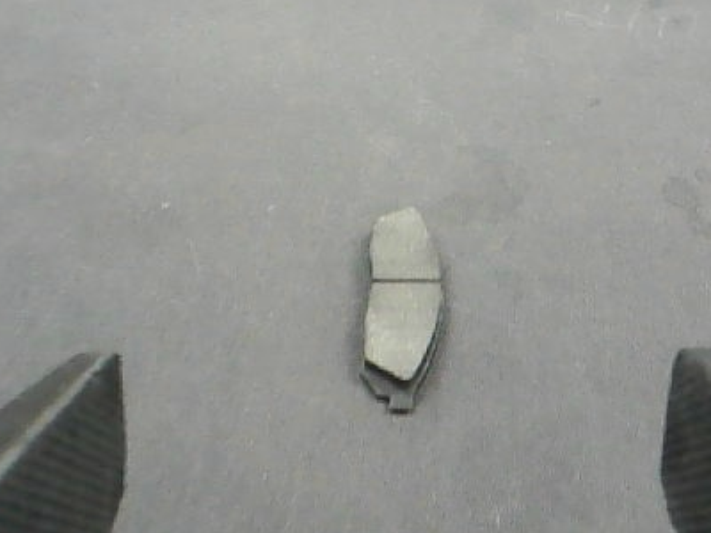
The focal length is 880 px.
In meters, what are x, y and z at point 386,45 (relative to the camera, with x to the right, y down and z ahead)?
(0.020, -0.141, 0.552)

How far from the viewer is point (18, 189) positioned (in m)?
0.474

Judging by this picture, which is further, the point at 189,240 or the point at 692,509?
the point at 189,240

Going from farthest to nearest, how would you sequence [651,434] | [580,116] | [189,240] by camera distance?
[580,116] > [189,240] > [651,434]

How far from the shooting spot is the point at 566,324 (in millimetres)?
411

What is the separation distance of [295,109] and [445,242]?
0.437ft

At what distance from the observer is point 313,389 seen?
0.393 metres

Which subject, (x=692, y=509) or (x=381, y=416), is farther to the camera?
(x=381, y=416)

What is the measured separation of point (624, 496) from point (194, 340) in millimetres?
198

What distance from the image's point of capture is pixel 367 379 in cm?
39.2

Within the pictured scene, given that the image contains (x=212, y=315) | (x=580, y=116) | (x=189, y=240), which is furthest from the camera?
(x=580, y=116)

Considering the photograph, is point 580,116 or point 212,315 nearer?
point 212,315

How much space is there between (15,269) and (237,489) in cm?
16.5

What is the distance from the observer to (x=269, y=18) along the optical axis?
0.573 metres

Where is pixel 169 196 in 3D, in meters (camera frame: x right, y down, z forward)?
(-0.098, -0.037, 0.469)

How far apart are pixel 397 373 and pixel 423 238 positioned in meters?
0.084

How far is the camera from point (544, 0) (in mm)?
582

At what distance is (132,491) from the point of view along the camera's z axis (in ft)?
1.200

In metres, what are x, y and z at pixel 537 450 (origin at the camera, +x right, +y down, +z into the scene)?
(0.076, 0.077, 0.372)

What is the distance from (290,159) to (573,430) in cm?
21.3

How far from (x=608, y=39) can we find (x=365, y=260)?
242mm

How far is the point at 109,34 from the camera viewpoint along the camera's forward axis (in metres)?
0.560

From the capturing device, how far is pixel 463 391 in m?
0.390
